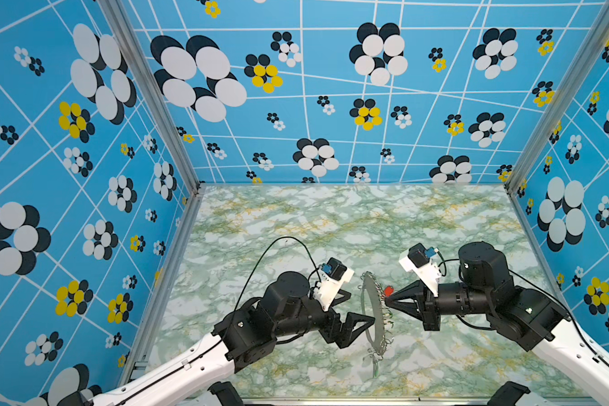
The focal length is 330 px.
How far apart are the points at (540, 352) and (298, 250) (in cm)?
70.4
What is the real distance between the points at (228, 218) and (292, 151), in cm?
31.8
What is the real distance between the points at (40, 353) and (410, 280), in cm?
86.3
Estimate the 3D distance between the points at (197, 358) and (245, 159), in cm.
81.2
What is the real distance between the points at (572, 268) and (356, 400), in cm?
70.2
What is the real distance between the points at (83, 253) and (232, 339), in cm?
45.6
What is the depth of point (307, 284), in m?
0.561
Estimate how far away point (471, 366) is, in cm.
83.0
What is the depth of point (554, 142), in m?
1.034
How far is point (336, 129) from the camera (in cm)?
109.1
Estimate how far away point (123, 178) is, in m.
0.866
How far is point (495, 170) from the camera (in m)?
1.202
